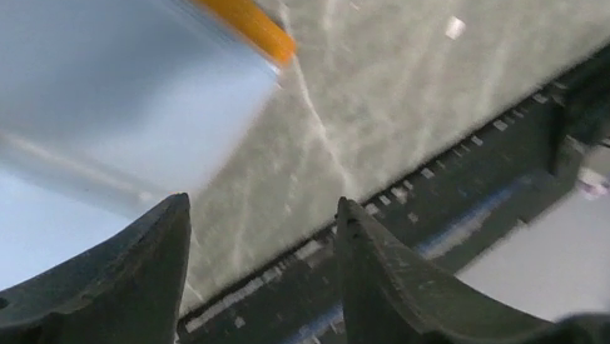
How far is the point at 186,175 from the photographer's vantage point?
196mm

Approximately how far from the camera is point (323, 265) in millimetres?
293

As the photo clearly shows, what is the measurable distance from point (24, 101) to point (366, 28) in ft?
0.450

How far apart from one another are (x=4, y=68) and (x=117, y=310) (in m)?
0.093

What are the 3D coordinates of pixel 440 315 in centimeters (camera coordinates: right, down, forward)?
(1.8, 1.9, 7.3)

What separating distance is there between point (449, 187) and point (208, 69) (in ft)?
0.658

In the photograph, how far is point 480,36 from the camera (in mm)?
277

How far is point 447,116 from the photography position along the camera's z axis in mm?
295

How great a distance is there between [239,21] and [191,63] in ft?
0.073

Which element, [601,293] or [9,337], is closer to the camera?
[9,337]

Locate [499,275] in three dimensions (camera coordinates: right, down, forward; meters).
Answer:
(0.154, 0.082, 0.440)

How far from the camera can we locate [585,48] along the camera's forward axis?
0.351m

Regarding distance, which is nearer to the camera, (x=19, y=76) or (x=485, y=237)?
(x=19, y=76)

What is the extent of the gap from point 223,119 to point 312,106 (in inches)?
2.18

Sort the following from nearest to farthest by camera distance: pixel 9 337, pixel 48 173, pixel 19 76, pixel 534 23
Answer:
pixel 9 337, pixel 19 76, pixel 48 173, pixel 534 23

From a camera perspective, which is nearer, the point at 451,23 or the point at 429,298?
the point at 429,298

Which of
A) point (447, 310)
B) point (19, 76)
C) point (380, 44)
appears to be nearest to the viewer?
point (447, 310)

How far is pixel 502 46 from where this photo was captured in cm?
29.4

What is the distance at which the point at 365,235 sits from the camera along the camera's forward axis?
11.1 centimetres

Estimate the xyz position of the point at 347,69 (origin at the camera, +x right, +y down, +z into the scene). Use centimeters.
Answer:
(1.8, -4.5, 23.3)

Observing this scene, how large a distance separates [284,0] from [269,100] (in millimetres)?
40

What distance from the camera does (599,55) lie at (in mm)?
365

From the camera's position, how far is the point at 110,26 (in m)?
0.151
